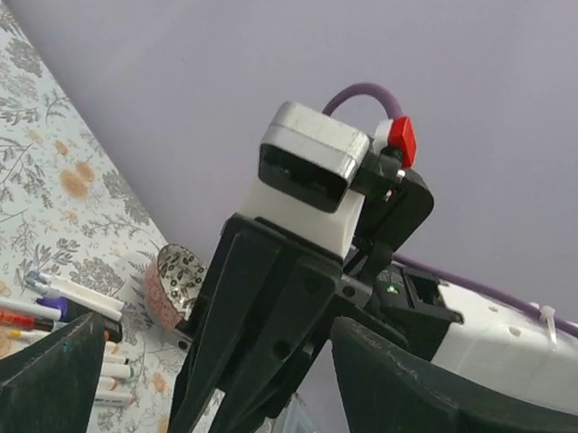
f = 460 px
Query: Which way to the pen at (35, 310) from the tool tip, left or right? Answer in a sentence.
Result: To line up with the pen at (35, 310), the gripper must shift left.
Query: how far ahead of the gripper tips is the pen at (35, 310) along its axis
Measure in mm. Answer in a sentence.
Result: The gripper's remaining advance to be level with the pen at (35, 310) is 141 mm.
